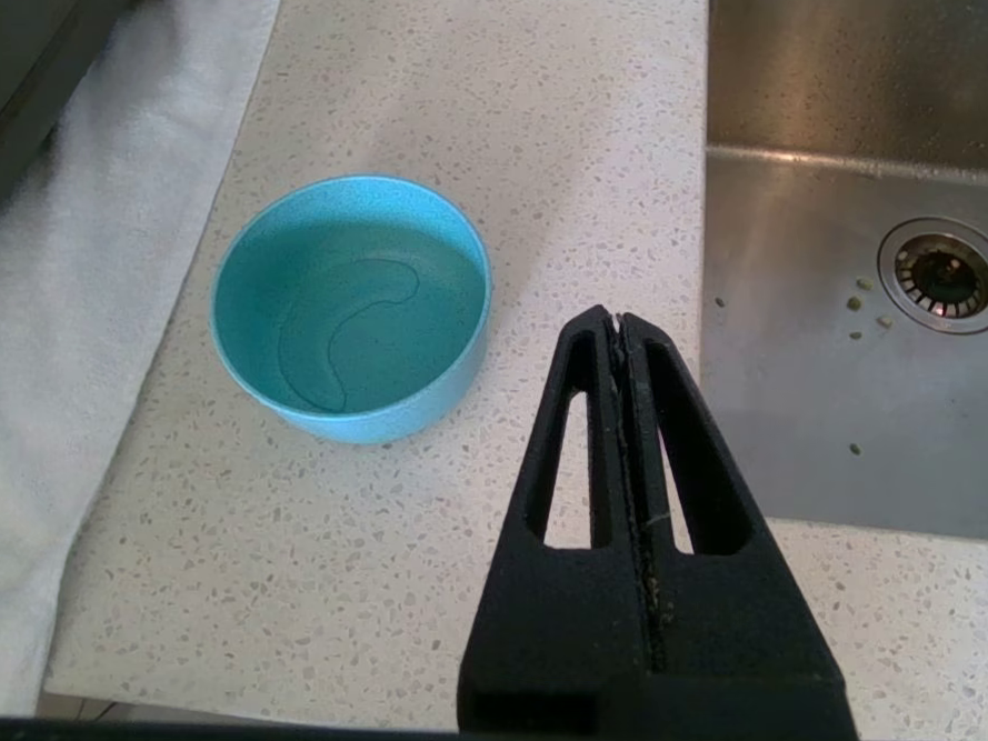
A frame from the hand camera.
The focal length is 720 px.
**Question:** check: width of the blue bowl < 0.08 m? (Y/N)
**Answer:** N.

**Question:** So how far away from us is the blue bowl in this picture? Reply in plain English.
**Answer:** It's about 0.336 m away.

